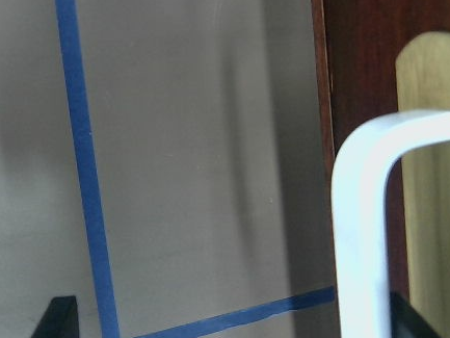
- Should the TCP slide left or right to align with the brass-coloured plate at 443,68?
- Right.
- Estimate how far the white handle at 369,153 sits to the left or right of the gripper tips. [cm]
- 4.0 centimeters right.
